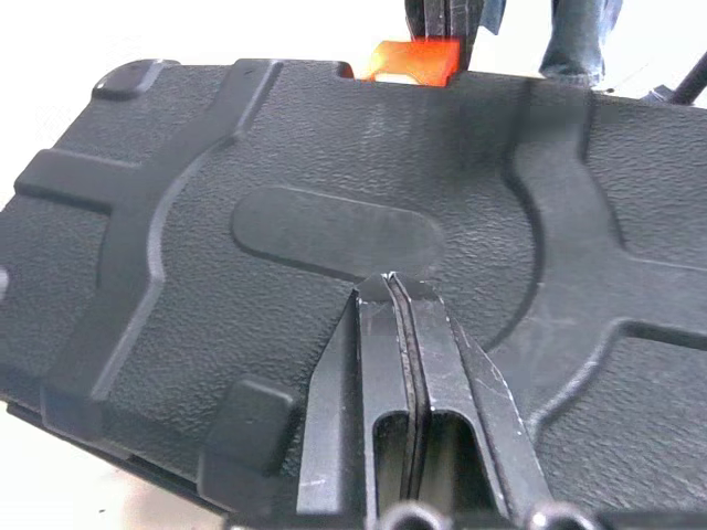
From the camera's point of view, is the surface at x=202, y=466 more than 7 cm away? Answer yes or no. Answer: Yes
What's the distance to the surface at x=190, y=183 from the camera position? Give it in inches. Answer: Around 5.2 in
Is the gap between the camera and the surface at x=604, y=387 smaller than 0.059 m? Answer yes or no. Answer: No
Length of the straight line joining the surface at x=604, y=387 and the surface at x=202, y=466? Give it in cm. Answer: Around 8.7 cm
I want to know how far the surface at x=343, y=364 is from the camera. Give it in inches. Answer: Around 2.7 in
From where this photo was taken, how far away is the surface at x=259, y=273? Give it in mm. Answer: Around 114 mm
